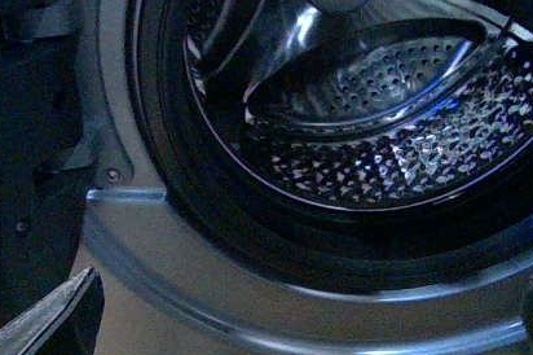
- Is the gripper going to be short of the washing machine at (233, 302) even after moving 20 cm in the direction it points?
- yes
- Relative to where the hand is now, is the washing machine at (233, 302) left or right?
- left
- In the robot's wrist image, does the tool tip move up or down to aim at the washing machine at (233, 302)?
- down
